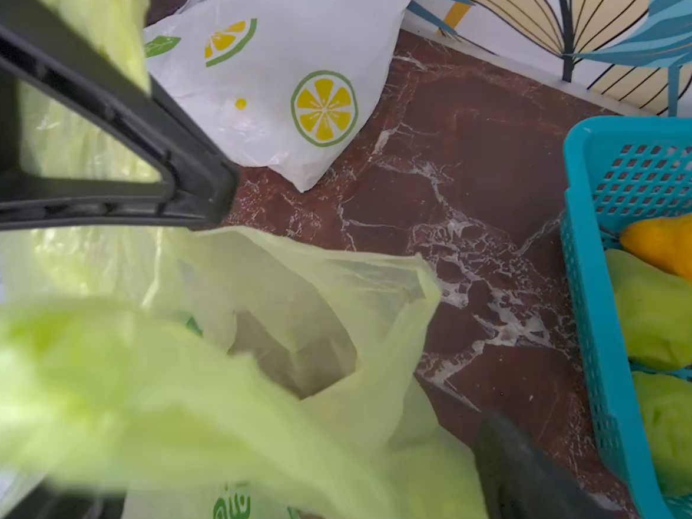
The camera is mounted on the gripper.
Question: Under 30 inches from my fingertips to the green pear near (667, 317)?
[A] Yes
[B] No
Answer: [A] Yes

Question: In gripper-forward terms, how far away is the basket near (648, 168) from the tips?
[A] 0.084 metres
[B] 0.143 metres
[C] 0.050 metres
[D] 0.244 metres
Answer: [D] 0.244 metres

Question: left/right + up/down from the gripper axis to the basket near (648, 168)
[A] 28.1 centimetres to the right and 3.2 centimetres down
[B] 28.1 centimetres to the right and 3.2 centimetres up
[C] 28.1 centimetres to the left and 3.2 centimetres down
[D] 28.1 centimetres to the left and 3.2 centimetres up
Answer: [A] 28.1 centimetres to the right and 3.2 centimetres down

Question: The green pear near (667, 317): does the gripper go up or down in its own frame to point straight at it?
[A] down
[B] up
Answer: [A] down

